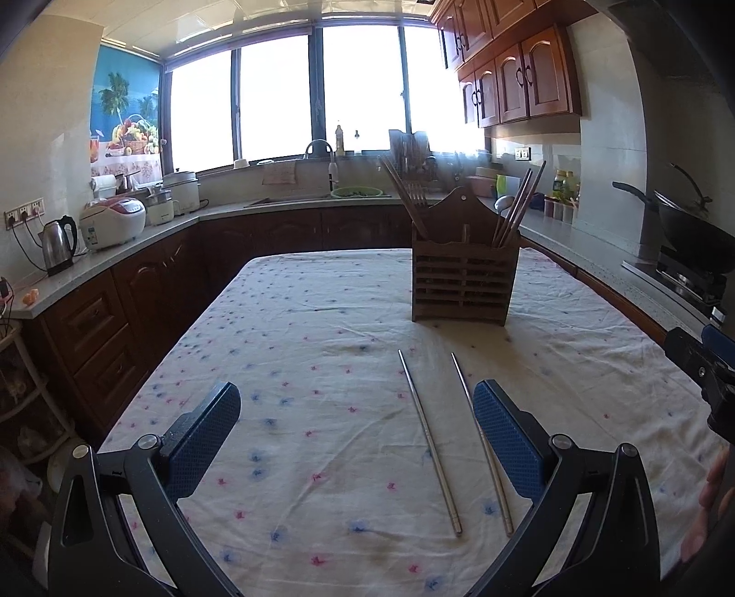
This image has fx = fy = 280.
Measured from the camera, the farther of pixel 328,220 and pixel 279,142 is pixel 279,142.
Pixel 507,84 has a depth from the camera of 98 cm.
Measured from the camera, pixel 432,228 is 39 cm away.
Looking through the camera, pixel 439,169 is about 163 cm away.
